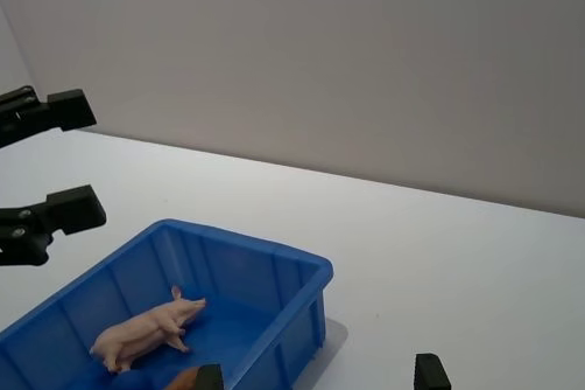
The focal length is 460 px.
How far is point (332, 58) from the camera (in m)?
0.52
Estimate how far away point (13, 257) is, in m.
0.18
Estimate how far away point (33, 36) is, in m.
0.77
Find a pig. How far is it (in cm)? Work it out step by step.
Position in the image: (153, 331)
Opposite edges: (104, 365), (205, 305)
Size in pixels = √((205 − 104)² + (365 − 305)²) = 117 px
Physical size ≈ 9.0 cm
Distance = focal length × physical size ÷ size in pixels = 460 × 9.0 ÷ 117 = 35.4 cm
